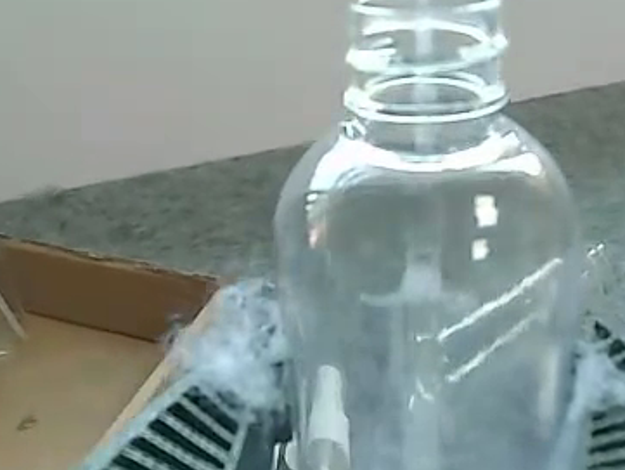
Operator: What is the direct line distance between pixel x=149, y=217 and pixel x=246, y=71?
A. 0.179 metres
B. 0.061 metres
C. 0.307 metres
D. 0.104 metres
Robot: D. 0.104 metres
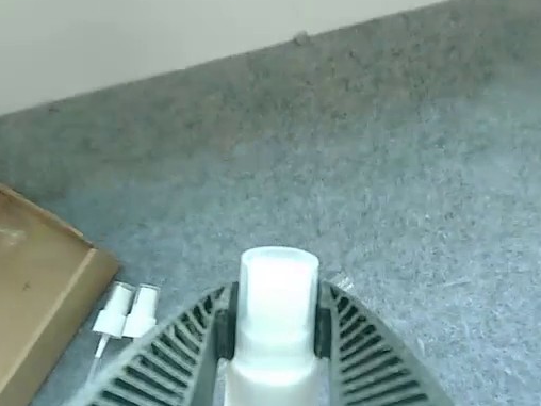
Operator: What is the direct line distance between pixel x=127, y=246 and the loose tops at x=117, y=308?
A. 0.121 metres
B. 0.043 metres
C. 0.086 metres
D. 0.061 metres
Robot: D. 0.061 metres
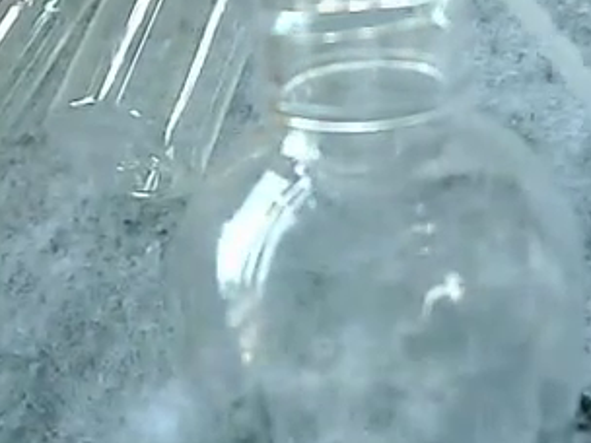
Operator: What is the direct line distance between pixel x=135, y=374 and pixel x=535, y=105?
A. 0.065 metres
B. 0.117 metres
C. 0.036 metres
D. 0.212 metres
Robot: B. 0.117 metres
